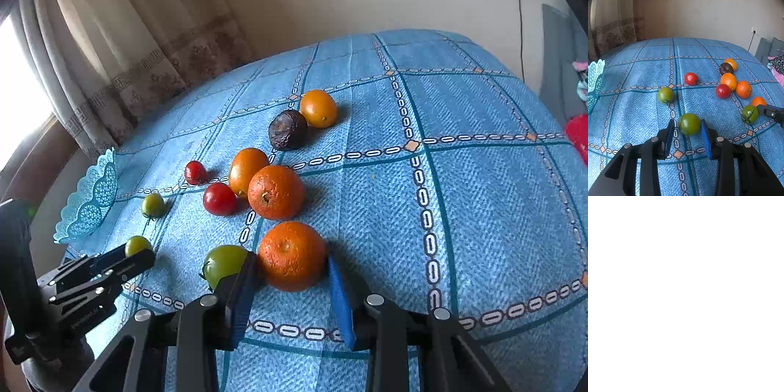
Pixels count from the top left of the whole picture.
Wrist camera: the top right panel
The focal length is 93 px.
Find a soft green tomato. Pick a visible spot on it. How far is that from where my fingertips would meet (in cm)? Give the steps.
Where the fingertips would meet: at (686, 123), depth ≈ 13.1 cm
Soft green tomato: at (689, 123), depth ≈ 10.9 cm
Forward = object depth − fingertip depth = 10.9 − 13.1 = -2.2 cm
Right of the fingertips ≈ 0.4 cm
Down from the fingertips ≈ -0.5 cm
Total distance = √(forward² + right² + down²) = √((-2.2)² + 0.4² + (-0.5)²) = 2.3 cm
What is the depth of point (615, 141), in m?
0.101
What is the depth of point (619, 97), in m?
0.152
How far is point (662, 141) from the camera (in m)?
0.075
